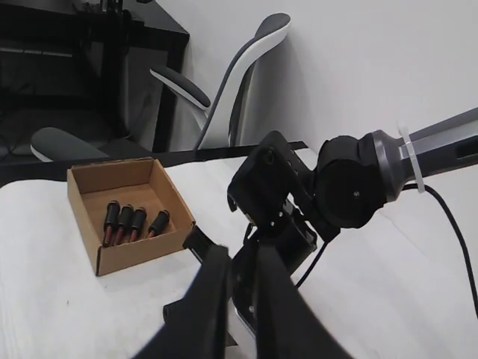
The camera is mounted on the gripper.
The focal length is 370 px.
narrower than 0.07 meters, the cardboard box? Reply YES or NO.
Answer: NO
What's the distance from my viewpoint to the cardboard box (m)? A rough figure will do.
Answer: 0.57 meters
